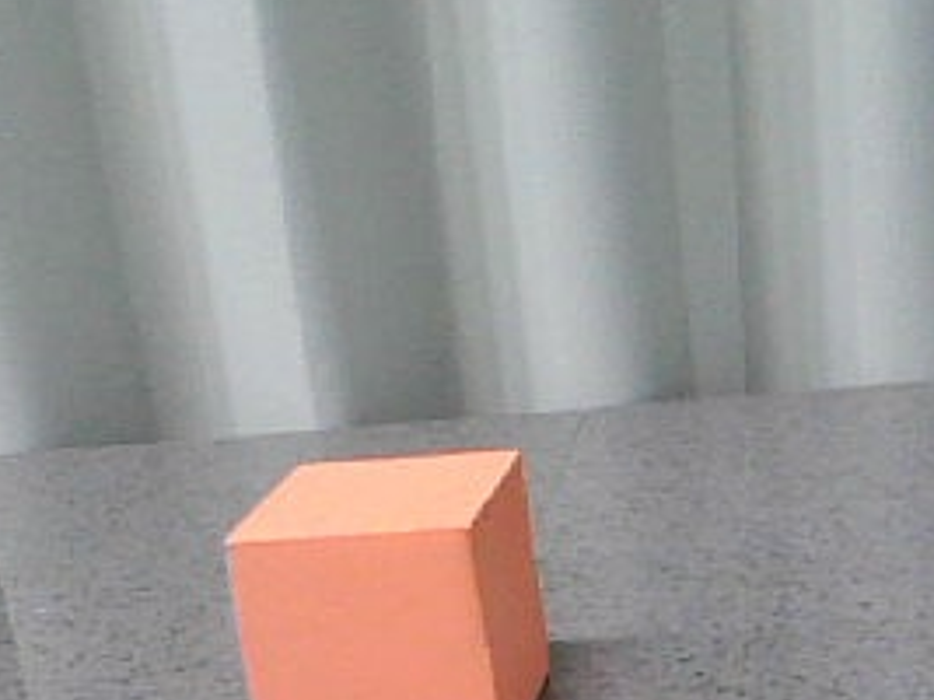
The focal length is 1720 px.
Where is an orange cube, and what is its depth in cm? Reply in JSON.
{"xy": [386, 568], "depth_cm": 39.7}
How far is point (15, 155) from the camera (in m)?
0.717
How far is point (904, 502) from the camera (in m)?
0.560
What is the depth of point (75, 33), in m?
0.704
